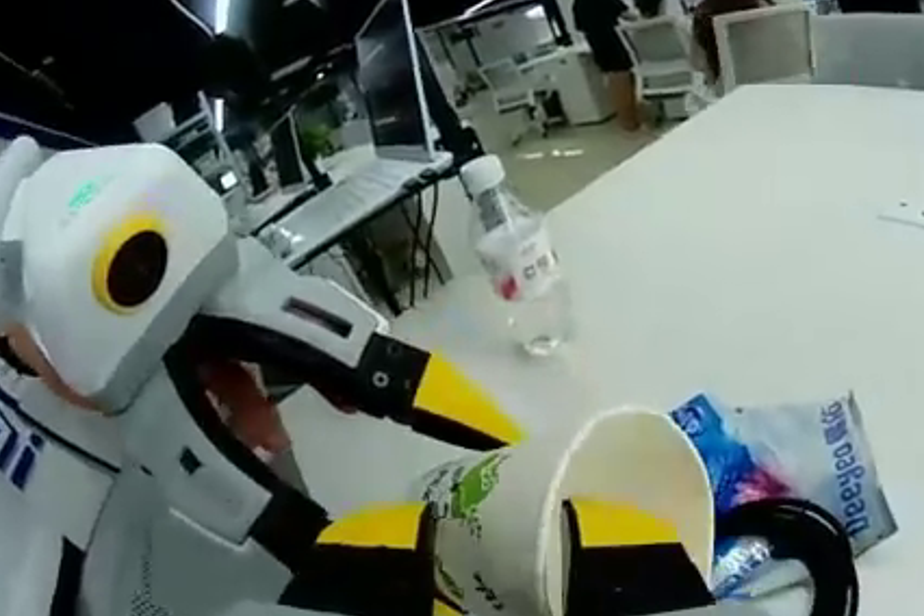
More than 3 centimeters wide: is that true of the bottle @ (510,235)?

yes

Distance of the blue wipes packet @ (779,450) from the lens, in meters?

0.217

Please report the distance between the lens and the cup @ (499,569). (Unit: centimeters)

9.2

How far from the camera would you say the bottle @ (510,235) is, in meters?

0.347

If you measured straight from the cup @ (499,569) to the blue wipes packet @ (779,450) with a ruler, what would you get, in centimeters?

21.2

